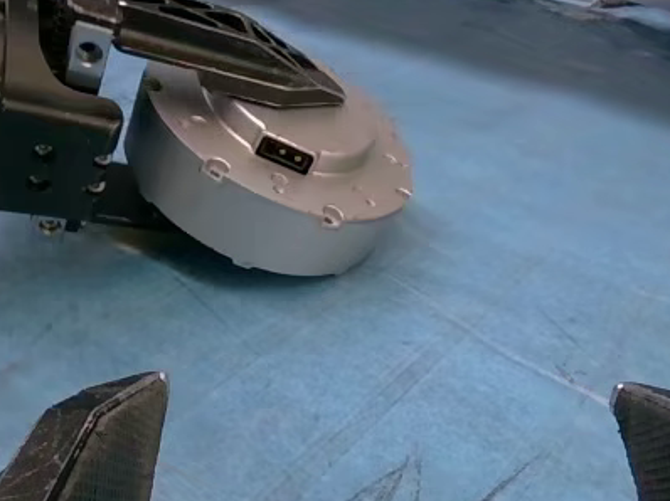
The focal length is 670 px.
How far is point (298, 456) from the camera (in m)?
0.160
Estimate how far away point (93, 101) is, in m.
0.165
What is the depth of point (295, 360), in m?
0.187
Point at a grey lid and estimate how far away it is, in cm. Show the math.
Pixel: (287, 152)
Edges: (128, 158), (409, 190)
Size in pixels = sqrt((409 - 128)^2 + (190 - 158)^2) = 283 px
True size ≈ 8.9 cm
Depth = focal length * true size / size in pixels = 670 * 8.9 / 283 = 21.1 cm
